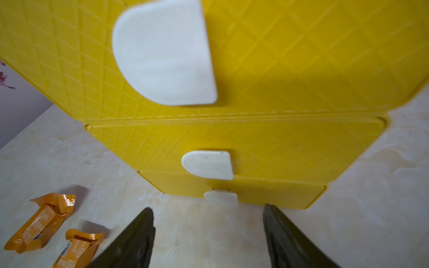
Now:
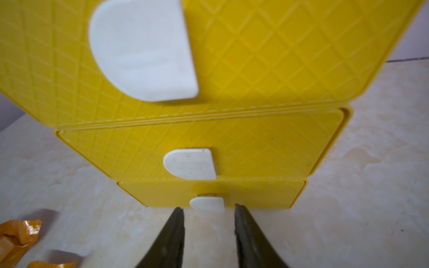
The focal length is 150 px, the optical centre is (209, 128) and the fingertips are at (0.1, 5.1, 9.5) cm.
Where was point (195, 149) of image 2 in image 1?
[214, 151]
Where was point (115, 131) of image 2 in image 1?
[137, 129]
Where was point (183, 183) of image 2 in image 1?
[198, 177]
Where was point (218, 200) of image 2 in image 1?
[232, 195]
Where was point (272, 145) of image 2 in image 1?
[295, 151]
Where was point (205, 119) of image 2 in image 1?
[222, 121]
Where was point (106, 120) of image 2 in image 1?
[128, 118]
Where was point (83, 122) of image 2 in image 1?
[108, 118]
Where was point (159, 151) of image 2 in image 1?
[177, 149]
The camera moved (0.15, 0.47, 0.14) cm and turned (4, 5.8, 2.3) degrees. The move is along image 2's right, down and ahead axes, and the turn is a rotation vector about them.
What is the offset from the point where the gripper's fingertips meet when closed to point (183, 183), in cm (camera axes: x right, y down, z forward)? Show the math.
Match in image 1: (198, 177)
Lens distortion: small
With the camera's turn undone = (198, 177) rotated by (-4, -5.8, -2.3) degrees = (184, 190)
Disparity in y = 190 − 183 = 7 px, too small to triangulate
Depth by eye ≈ 14.4 cm
Right of the camera ≈ -2.5 cm
Down from the camera ≈ 4.9 cm
Offset = (right, down, depth) − fingertips = (-2.5, 4.9, 14.4) − (0.1, 5.1, 9.5) = (-2.6, -0.2, 4.9) cm
Between the fingers? no
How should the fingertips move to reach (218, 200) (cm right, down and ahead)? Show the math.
Match in image 1: (232, 195)
Lens distortion: small
With the camera's turn undone = (232, 195) rotated by (-4, -5.8, -2.3) degrees = (220, 206)
Disparity in y = 206 − 200 = 6 px, too small to triangulate
Depth by eye ≈ 15.4 cm
Right of the camera ≈ 1.0 cm
Down from the camera ≈ 6.9 cm
Offset = (right, down, depth) − fingertips = (1.0, 6.9, 15.4) − (0.1, 5.1, 9.5) = (0.9, 1.8, 5.9) cm
Between the fingers? no
